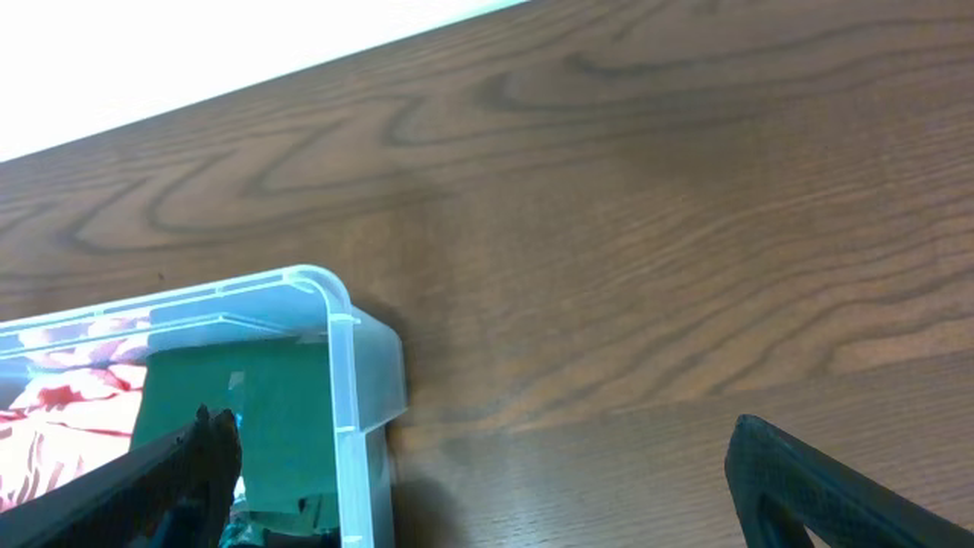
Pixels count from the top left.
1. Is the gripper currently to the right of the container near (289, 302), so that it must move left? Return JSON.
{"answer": true}
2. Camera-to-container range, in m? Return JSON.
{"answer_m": 0.297}
